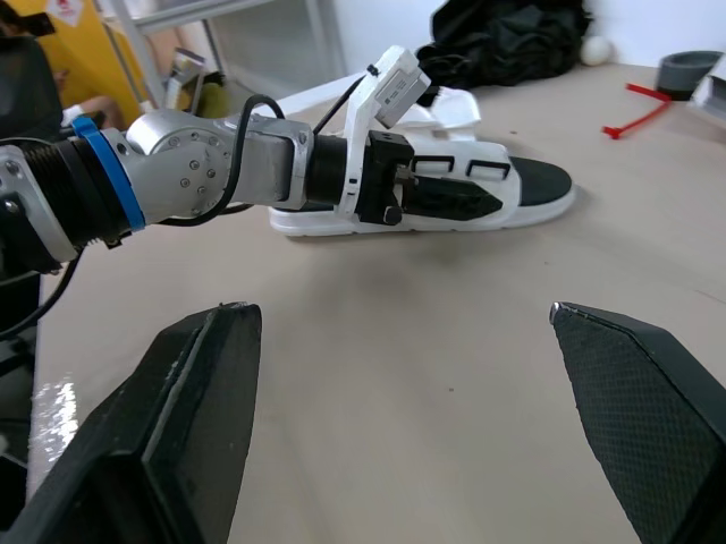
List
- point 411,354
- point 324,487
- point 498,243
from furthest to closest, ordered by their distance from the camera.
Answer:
point 498,243
point 411,354
point 324,487

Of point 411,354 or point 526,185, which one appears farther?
point 526,185

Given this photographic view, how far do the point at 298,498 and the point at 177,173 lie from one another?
0.190 m

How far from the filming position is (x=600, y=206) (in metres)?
0.352

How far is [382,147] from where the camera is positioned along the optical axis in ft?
0.970

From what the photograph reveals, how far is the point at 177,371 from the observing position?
0.065m

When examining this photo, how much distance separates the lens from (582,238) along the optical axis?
324mm

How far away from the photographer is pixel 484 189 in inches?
13.02

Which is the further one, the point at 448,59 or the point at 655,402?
the point at 448,59

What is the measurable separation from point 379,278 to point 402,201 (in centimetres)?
5.9

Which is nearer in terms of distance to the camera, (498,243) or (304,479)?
(304,479)

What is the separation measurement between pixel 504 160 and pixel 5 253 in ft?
1.058

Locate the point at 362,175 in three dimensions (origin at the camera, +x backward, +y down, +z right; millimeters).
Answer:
(-298, -66, -2)

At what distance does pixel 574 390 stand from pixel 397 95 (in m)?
0.235

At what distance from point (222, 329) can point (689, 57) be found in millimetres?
639

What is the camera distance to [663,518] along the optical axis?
65mm

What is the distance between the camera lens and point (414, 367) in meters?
0.256

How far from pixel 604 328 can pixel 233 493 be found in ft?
0.237

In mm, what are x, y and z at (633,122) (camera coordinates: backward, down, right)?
(-458, -158, 281)

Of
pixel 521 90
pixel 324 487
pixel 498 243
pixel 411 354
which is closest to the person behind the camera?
pixel 324 487

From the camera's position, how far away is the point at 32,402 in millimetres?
309

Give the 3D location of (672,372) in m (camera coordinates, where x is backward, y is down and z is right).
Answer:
(-0.065, 0.015, 0.046)

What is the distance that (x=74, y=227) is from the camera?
0.240 meters
